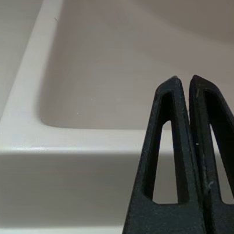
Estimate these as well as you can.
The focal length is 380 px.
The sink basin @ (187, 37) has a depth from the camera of 45.8 centimetres.
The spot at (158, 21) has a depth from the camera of 45.1 centimetres.
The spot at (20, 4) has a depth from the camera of 39.5 centimetres.
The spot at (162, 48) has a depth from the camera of 42.7 centimetres.
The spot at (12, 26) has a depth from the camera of 36.1 centimetres.
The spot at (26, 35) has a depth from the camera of 35.2 centimetres.
